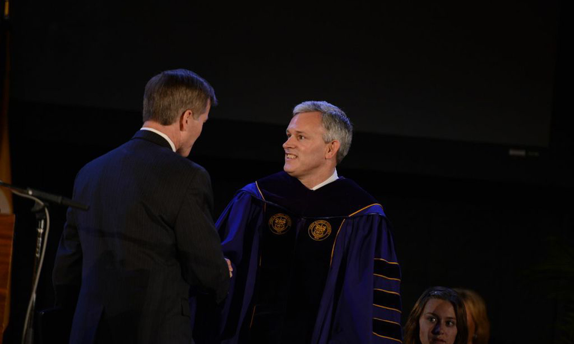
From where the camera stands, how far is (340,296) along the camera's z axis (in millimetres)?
7133

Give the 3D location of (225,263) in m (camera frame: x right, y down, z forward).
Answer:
(-0.22, 0.33, 5.30)

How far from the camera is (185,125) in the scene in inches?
213

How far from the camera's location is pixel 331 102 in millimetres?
11586

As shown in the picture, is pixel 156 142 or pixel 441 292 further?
pixel 441 292

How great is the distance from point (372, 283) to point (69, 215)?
6.68 feet

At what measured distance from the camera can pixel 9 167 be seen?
10.9 m

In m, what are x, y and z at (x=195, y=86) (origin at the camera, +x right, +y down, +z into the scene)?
(-0.34, -0.32, 5.42)

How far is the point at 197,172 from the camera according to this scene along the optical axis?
16.9 feet

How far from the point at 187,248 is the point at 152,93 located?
2.06 ft

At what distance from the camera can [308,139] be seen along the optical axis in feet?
24.4

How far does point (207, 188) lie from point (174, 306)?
0.44 metres

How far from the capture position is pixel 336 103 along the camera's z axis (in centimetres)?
1157

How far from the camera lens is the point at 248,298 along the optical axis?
290 inches

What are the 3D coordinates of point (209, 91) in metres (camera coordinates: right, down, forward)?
(-0.30, -0.31, 5.58)

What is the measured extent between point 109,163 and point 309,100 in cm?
640

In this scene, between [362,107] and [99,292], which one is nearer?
[99,292]

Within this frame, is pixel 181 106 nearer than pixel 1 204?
Yes

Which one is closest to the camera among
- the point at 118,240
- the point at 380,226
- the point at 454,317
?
the point at 118,240

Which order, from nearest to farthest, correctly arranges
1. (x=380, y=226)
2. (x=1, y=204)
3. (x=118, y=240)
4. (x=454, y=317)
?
1. (x=118, y=240)
2. (x=380, y=226)
3. (x=454, y=317)
4. (x=1, y=204)

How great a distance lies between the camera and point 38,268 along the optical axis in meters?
4.29

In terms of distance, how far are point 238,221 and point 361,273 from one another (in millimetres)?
751

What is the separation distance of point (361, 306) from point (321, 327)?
276 mm
